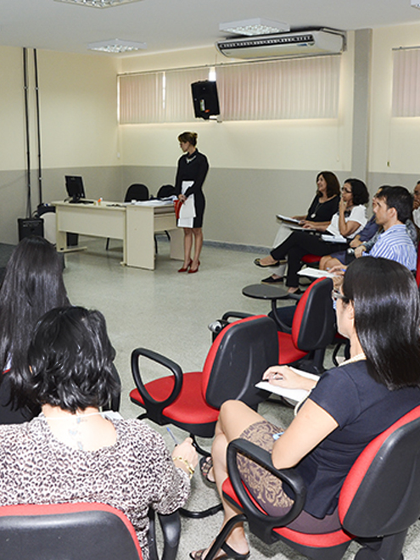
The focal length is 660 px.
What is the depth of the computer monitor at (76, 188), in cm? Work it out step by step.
Edge pixels: (73, 175), (77, 202)
Physical span ≈ 36.1 cm
Apparent span = √((77 - 73)² + (202 - 175)²) = 27 px
Distance = focal length · physical span / apparent span = 660 · 36.1 / 27 = 882.4 cm
